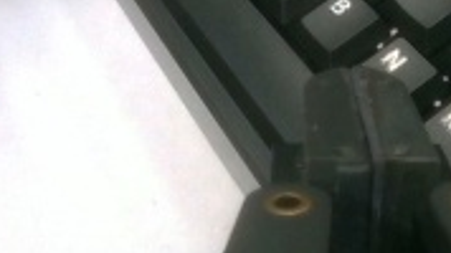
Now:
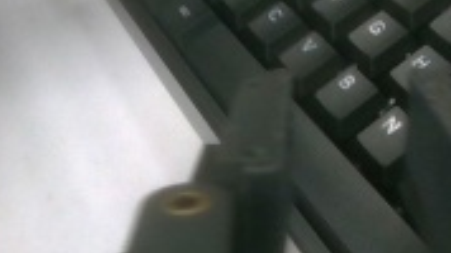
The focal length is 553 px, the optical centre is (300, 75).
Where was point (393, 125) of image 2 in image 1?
[396, 60]
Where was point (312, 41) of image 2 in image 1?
out of view
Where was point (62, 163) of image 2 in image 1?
out of view
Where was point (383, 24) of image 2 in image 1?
out of view
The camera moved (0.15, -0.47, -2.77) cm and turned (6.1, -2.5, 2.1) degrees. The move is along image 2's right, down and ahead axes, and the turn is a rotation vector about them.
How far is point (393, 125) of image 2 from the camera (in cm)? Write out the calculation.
In image 1: (396, 60)
Lens distortion: small
With the camera's turn undone = (396, 60) rotated by (-6.1, 2.5, -2.1) degrees = (422, 115)
Parallax in x = 422 - 393 = 29 px
Pixels from centre = 422 - 300 = 122 px
Depth = (focal length * move right - pixels from centre * move ahead) / parallax = (553 * 0.15 - 122 * (-2.77)) / 29 = (82.95 - (-337.94)) / 29 = 420.89 / 29 = 14.5 cm
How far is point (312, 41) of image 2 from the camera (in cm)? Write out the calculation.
In image 1: out of view, so can't triangulate
Depth: about 16.6 cm
